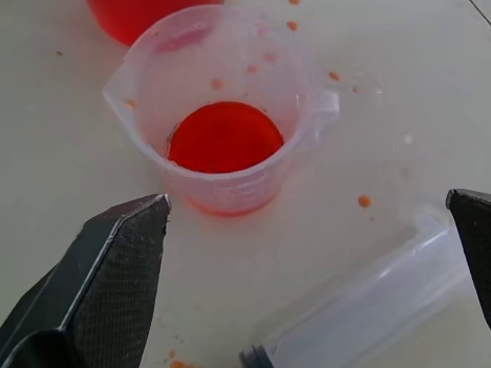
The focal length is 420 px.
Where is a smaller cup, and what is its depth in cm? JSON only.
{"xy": [223, 135], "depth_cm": 22.4}
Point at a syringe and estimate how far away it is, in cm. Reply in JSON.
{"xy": [366, 315], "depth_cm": 20.7}
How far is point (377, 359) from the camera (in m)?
0.199
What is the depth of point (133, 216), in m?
0.080
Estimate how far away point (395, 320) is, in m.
0.206
